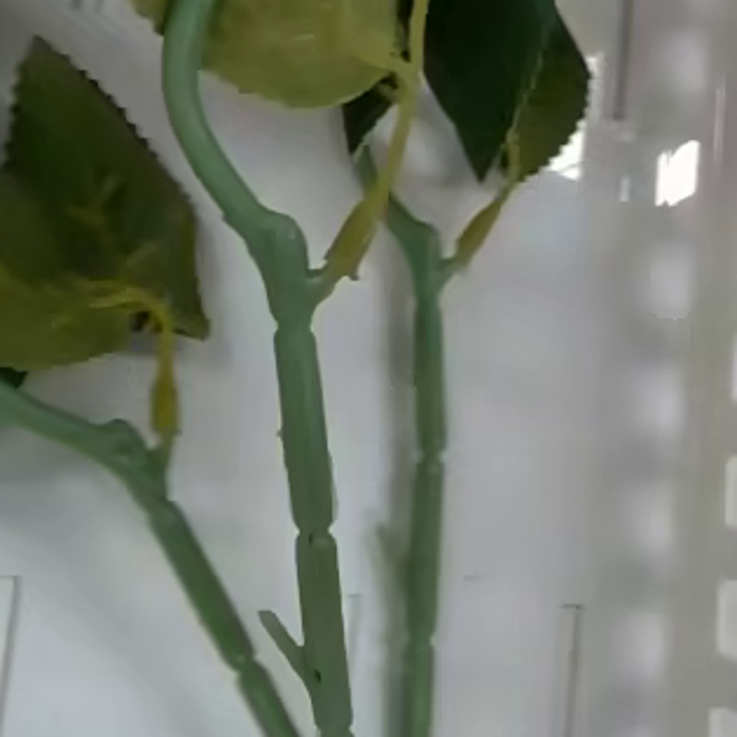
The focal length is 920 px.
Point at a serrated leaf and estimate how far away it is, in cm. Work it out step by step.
Position in the image: (111, 202)
Endpoints: (18, 79), (205, 334)
Size in pixels = √((205 − 18)² + (334 − 79)²) = 316 px
Real size ≈ 5.3 cm
Distance = focal length × real size ÷ size in pixels = 920 × 5.3 ÷ 316 = 15.4 cm
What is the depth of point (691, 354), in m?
0.20
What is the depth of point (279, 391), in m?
0.17
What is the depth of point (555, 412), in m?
0.19
